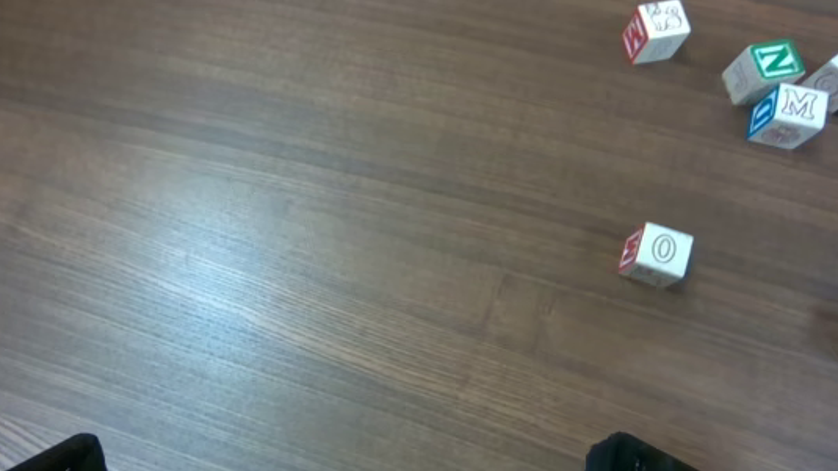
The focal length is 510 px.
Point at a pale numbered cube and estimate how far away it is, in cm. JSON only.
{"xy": [788, 113], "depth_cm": 34.1}
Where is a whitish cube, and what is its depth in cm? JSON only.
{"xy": [827, 83], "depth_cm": 35.9}
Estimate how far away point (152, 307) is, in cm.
37.4
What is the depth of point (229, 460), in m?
0.339
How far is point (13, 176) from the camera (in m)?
0.416
